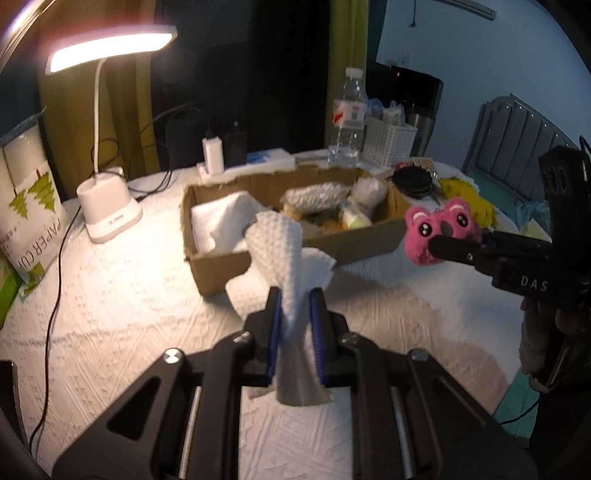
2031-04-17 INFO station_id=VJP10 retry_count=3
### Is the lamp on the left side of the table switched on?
Yes, the lamp is switched on.

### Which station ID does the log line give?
The log line gives the station ID as VJP10.

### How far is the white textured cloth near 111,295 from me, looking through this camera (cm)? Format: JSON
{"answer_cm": 19.4}

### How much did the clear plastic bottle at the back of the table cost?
The photo can't tell us what the bottle cost.

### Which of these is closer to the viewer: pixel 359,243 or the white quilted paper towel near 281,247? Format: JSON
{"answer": "white quilted paper towel near 281,247"}

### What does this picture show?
A black gripper holds a white textured paper or cloth over a pale-covered table with a lamp, a cardboard box of items and a bottle, while a second gripper labelled PIKA is near a pink toy-like object on the right.

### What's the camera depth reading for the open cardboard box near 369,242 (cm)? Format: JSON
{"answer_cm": 24.7}

